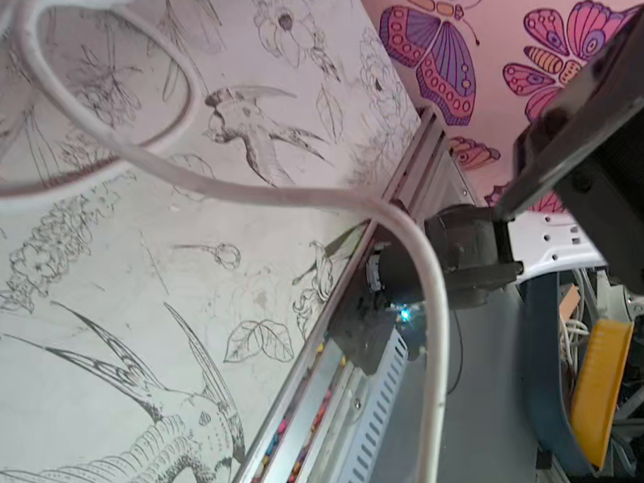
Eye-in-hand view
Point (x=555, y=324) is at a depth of 70.6 cm.
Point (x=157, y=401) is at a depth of 31.8 cm.
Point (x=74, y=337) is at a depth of 29.7 cm.
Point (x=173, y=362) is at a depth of 33.1 cm.
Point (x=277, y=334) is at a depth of 39.5 cm.
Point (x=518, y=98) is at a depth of 62.3 cm.
